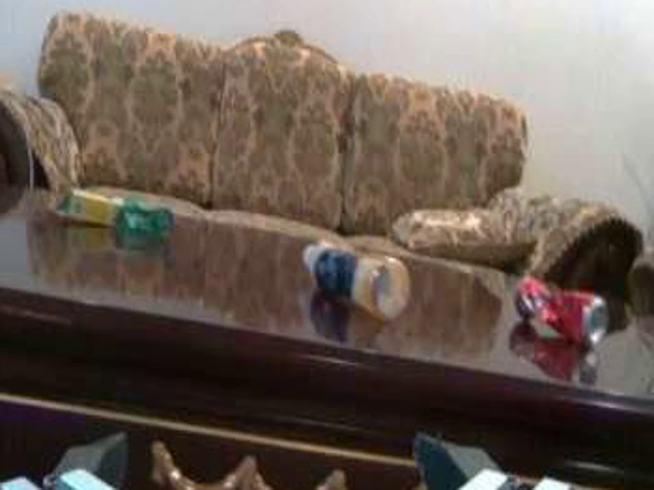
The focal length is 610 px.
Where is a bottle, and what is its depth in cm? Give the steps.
Location: (374, 281)
Opposite edges: (346, 299), (365, 255)
Span in the image = √((365 - 346)² + (299 - 255)²) = 48 px
Actual span ≈ 6.7 cm
Depth = focal length · actual span / span in the image = 610 · 6.7 / 48 = 85.1 cm
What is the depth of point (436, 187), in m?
2.497
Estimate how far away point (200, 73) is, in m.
2.516
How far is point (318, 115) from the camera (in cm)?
253.1
